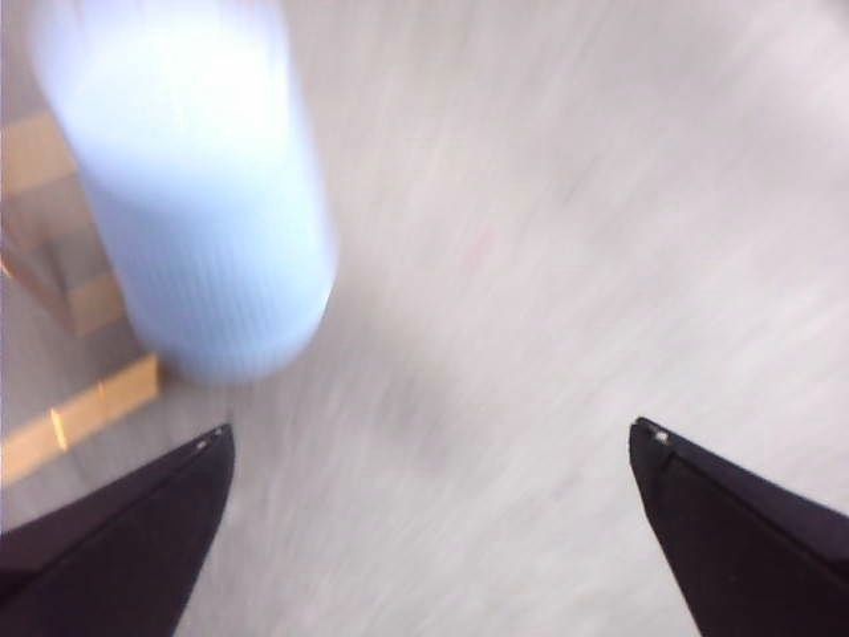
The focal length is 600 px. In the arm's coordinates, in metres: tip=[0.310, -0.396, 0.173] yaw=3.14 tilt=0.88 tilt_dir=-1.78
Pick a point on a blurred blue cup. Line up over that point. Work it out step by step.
Blurred blue cup: at (199, 185)
Spot straight below the gripper: (348, 546)
Error right in the picture ~ -0.059 m
Error up in the picture ~ 0.061 m
Picture right, in the arm's axes = (cos(yaw), sin(yaw)) = (cos(3.14), sin(3.14)) = (-1.000, 0.002)
Picture up, in the arm's axes = (-sin(yaw), cos(yaw)) = (-0.002, -1.000)
Move = error right * picture right + error up * picture up = -0.059 * (-1.000, 0.002) + 0.061 * (-0.002, -1.000) = (0.059, -0.061) m
Target = tip + move = (0.310, -0.396) + (0.059, -0.061) = (0.369, -0.457) m
Distance to move = sqrt(0.059**2 + (-0.061)**2) = 0.085 m
Lined up before the move (within 0.02 m)? 0.085 >= 0.02, so no
